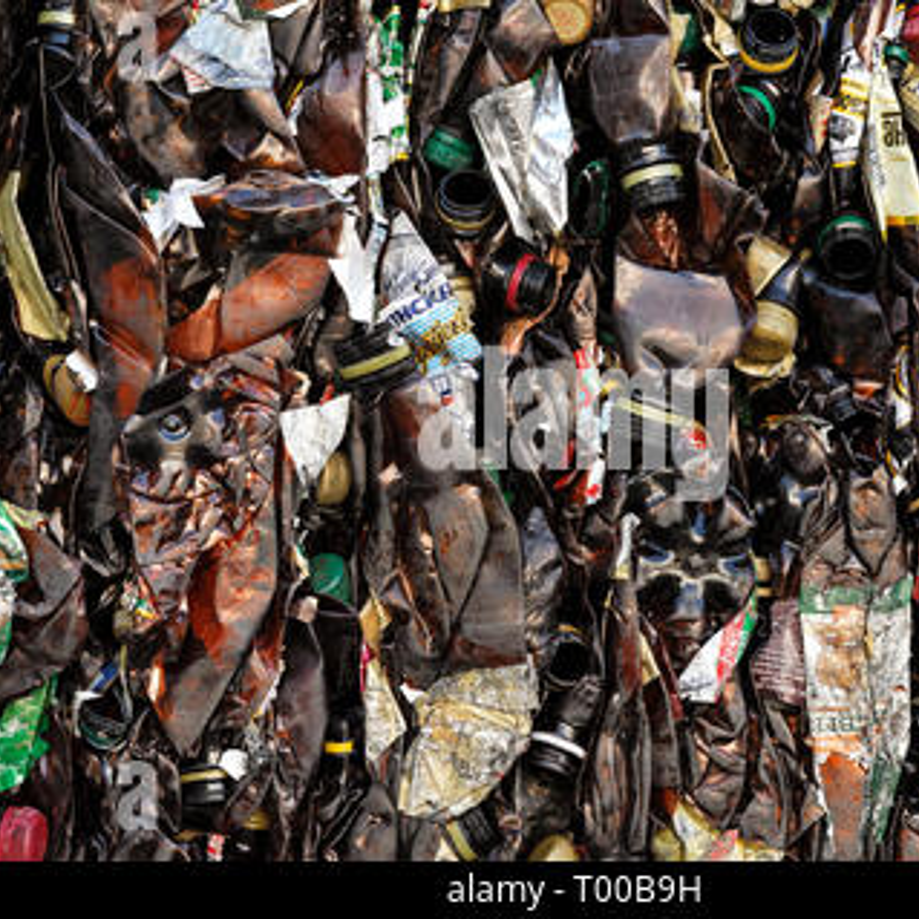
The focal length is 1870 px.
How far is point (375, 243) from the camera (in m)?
0.86
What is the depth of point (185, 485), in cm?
83.5
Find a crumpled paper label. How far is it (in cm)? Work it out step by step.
Location: (891, 162)
Edge pixels: (877, 56), (900, 226)
Span in the image = √((900 − 877)² + (226 − 56)²) = 172 px
Real span ≈ 8.3 cm
Depth = focal length × real span / span in the image = 1870 × 8.3 / 172 = 90.2 cm
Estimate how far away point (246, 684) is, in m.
0.85
